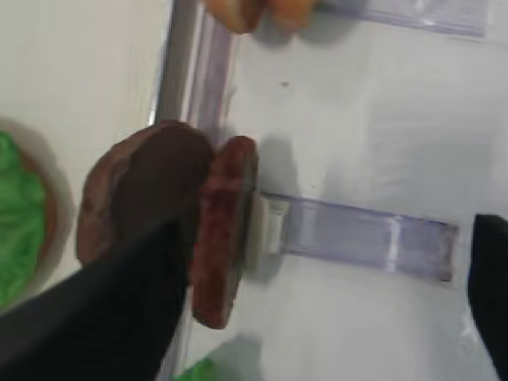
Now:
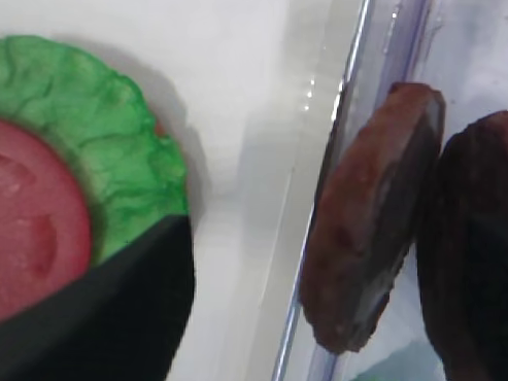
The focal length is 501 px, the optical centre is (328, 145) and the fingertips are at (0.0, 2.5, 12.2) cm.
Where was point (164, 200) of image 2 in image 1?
[28, 215]
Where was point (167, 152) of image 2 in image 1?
[30, 182]
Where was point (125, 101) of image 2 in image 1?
[4, 149]
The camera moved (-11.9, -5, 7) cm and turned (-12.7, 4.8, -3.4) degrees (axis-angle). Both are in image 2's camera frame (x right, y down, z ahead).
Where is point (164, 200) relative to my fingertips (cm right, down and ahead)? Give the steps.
In image 1: (28, 215)
Lens distortion: small
Without the rotation = (28, 215) rotated by (12.7, -4.8, 3.4) degrees = (-32, 84)
Disparity in x = -32 - 164 = -196 px
Pixels from centre = -32 - 328 = -360 px
Depth = (focal length * move right - pixels from centre * move ahead) / disparity = (501 * (-11.9) - (-360) * 7) / (-196) = (-5961.9 - (-2520)) / (-196) = -3441.9 / (-196) = 17.6 cm
Right of the camera = (x - centre x) * depth / focal length = (164 - 328) * 17.6 / 501 = -5.8 cm
Down from the camera = (y - centre y) * depth / focal length = (200 - 145) * 17.6 / 501 = 1.9 cm
Offset = (right, down, depth) - fingertips = (-5.8, 1.9, 17.6) - (0.0, 2.5, 12.2) = (-5.8, -0.6, 5.4) cm
Between the fingers? no
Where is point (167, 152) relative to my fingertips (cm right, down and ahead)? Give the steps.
In image 1: (30, 182)
Lens distortion: small
Without the rotation = (30, 182) rotated by (12.7, -4.8, 3.4) degrees = (-33, 49)
Disparity in x = -33 - 167 = -200 px
Pixels from centre = -33 - 328 = -361 px
Depth = (focal length * move right - pixels from centre * move ahead) / disparity = (501 * (-11.9) - (-361) * 7) / (-200) = (-5961.9 - (-2527)) / (-200) = -3434.9 / (-200) = 17.2 cm
Right of the camera = (x - centre x) * depth / focal length = (167 - 328) * 17.2 / 501 = -5.5 cm
Down from the camera = (y - centre y) * depth / focal length = (152 - 145) * 17.2 / 501 = 0.2 cm
Offset = (right, down, depth) - fingertips = (-5.5, 0.2, 17.2) - (0.0, 2.5, 12.2) = (-5.5, -2.3, 5.0) cm
Between the fingers? no
